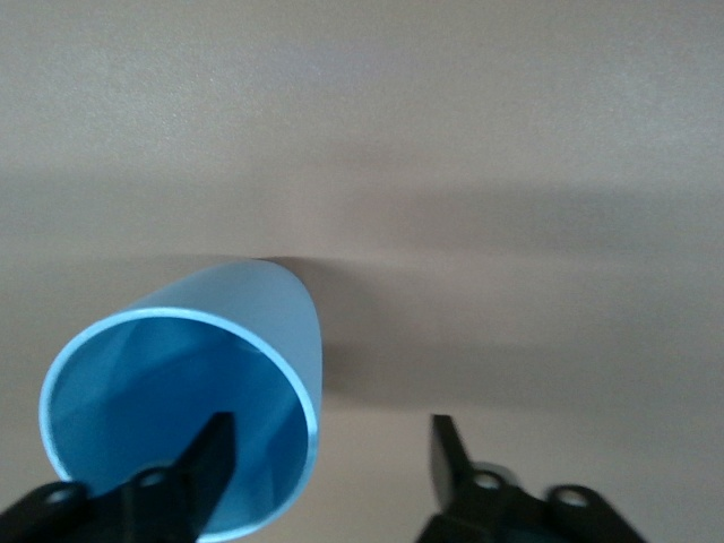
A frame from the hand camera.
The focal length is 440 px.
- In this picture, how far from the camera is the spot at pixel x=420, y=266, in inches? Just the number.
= 8.5
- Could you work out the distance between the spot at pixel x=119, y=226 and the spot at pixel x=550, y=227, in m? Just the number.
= 0.209
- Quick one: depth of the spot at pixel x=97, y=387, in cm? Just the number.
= 13.9
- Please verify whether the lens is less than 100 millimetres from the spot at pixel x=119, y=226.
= no
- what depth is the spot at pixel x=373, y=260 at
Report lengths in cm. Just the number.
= 21.5
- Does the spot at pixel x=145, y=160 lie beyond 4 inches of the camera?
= yes
